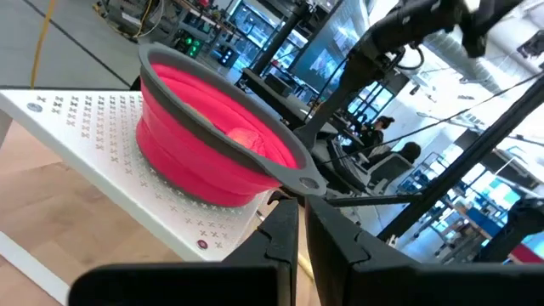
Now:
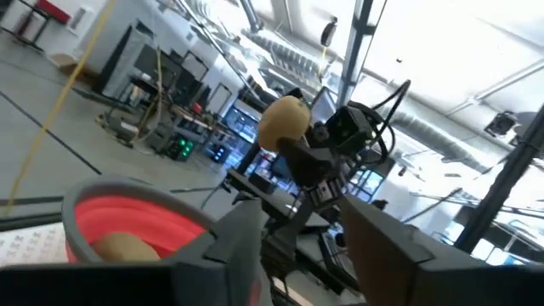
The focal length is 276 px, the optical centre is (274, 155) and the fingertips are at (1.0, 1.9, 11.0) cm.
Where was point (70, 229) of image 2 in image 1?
[158, 81]
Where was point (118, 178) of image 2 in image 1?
[171, 50]
